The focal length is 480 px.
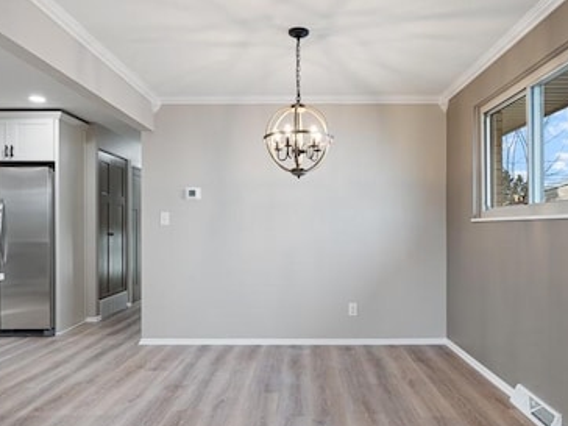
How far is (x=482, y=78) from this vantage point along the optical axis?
12.2ft

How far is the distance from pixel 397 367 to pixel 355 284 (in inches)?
39.8

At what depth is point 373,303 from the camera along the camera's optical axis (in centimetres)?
460

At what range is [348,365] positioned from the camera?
12.7ft

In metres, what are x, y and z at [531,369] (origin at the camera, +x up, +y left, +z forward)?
(-0.96, -1.52, 2.84)

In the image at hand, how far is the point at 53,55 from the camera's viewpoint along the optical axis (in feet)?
9.30

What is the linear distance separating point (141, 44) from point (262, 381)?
2.54m

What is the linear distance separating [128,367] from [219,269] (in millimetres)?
1240

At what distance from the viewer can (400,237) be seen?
461 centimetres

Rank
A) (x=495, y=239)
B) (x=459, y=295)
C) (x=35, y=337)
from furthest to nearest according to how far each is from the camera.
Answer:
1. (x=35, y=337)
2. (x=459, y=295)
3. (x=495, y=239)

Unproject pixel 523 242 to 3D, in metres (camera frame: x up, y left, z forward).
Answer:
(-0.19, -1.53, 2.98)

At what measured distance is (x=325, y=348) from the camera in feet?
14.6

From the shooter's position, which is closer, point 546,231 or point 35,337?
point 546,231

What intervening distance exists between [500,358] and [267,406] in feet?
5.53

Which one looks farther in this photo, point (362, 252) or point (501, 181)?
point (362, 252)

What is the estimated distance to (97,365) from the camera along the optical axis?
3.97 meters

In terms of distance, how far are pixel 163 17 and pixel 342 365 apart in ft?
9.42

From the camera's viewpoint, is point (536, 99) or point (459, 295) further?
point (459, 295)

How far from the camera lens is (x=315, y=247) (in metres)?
4.65

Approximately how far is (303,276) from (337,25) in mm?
2444

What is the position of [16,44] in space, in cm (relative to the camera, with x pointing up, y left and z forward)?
(85, 135, 250)

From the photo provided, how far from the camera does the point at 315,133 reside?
3.25 m

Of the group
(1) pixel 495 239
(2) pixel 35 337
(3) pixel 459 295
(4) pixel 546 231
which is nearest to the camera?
(4) pixel 546 231
